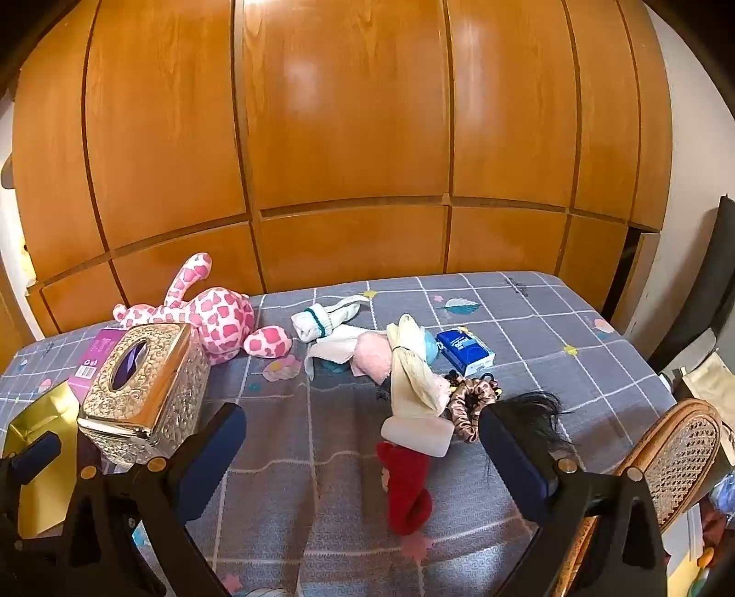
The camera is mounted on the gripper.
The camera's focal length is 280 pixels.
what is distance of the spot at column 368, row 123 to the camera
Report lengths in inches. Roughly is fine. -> 16
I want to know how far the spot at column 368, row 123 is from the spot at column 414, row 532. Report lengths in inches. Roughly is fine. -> 23
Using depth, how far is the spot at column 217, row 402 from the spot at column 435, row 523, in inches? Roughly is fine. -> 12
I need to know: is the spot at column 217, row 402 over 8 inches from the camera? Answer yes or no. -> Yes
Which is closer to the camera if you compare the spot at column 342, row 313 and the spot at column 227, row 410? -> spot at column 227, row 410
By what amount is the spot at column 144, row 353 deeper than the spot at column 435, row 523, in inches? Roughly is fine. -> 2
